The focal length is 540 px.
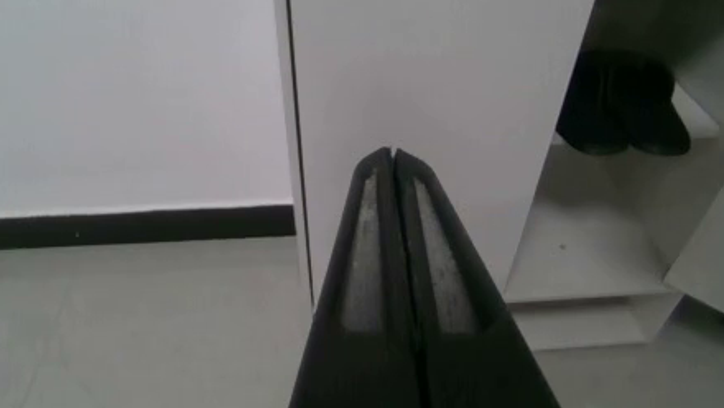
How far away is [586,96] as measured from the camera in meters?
0.61

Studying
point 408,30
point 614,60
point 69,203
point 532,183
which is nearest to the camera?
point 408,30

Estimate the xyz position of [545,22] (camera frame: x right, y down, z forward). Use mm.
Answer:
(142, -141, 418)

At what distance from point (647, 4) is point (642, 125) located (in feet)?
0.71

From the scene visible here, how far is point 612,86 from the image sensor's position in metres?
0.62

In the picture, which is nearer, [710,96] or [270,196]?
[710,96]

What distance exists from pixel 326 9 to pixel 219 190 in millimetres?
510

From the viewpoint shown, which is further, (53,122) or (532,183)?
(53,122)

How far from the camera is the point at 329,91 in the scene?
0.43 meters

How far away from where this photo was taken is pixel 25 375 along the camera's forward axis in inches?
28.76

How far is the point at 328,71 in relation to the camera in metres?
0.42

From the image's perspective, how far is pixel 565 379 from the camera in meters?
0.75

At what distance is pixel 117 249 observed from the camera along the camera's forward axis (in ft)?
2.87

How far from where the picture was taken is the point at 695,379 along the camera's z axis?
2.493 feet

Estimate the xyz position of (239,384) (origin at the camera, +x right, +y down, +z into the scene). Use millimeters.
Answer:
(-166, 243, 729)

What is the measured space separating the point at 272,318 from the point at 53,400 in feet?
1.00

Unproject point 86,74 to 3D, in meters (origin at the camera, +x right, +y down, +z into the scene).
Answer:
(-0.358, -0.167, 0.685)

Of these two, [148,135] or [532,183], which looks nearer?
[532,183]

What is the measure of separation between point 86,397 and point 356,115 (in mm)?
556

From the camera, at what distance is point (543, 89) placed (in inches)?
18.16

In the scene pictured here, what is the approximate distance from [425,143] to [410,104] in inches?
1.82

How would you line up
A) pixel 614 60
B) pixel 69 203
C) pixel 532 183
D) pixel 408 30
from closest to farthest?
pixel 408 30, pixel 532 183, pixel 614 60, pixel 69 203

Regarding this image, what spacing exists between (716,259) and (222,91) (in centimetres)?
63.9
